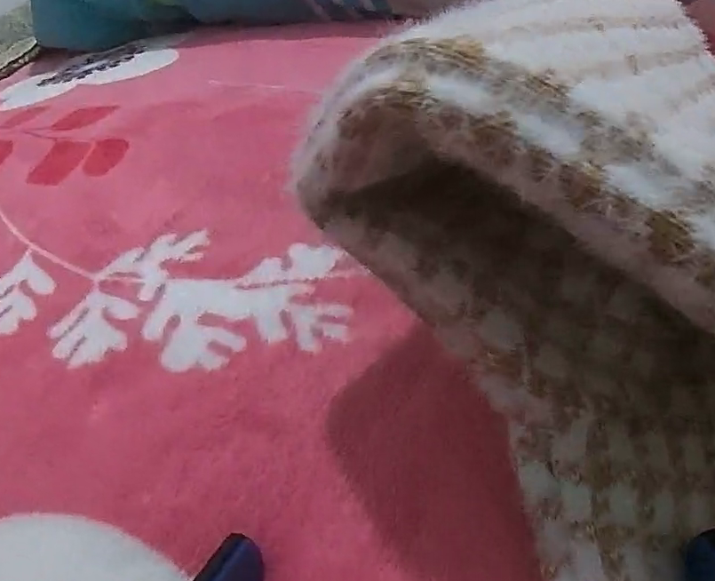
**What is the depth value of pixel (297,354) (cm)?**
14.7

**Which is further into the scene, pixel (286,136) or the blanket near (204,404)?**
pixel (286,136)

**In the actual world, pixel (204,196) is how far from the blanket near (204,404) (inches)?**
4.4

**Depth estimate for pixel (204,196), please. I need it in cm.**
22.1

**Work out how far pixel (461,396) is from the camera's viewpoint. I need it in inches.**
5.2

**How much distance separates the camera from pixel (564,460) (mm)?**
108

